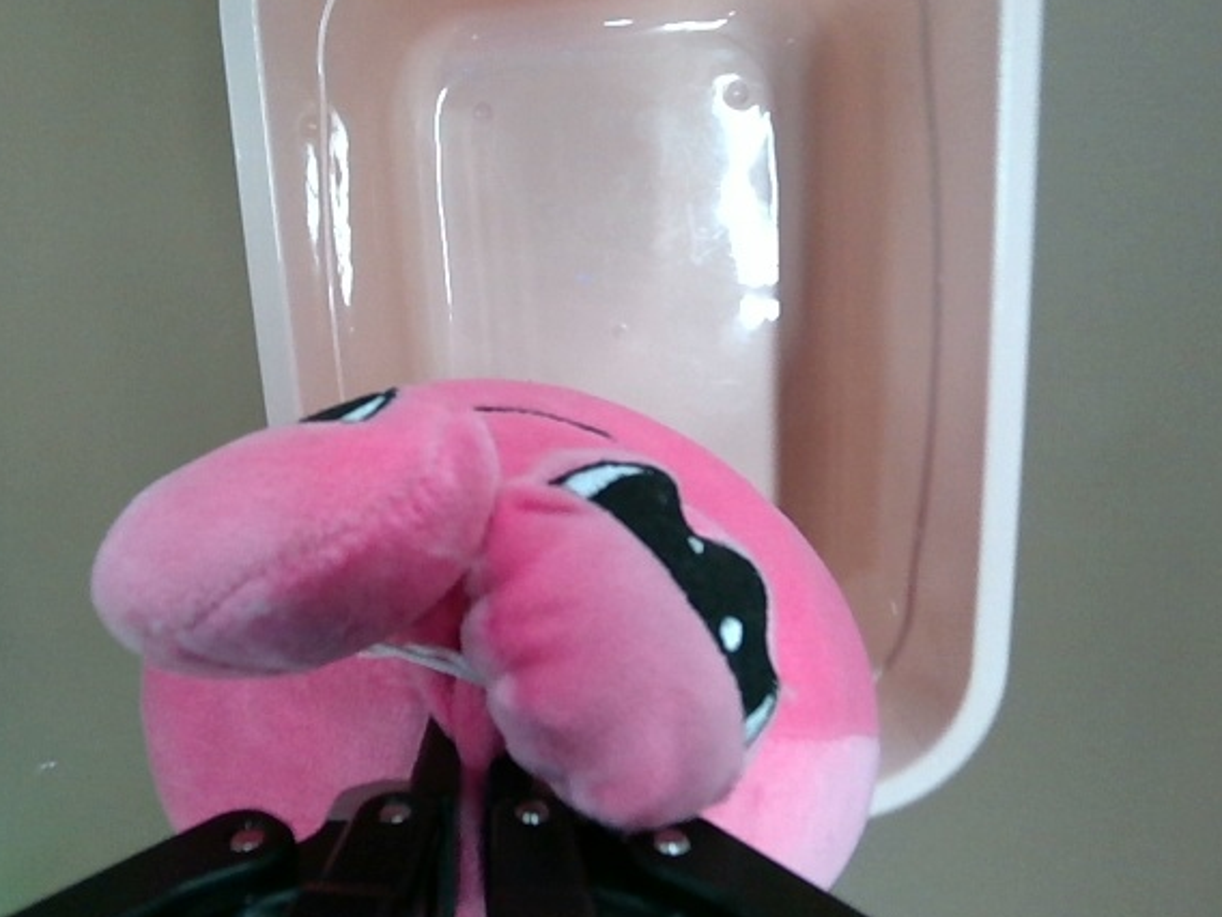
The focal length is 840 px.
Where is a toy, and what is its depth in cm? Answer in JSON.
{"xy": [519, 565], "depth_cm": 11.5}
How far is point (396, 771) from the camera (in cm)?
14.0
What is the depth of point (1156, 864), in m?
0.453
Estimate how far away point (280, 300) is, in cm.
26.6
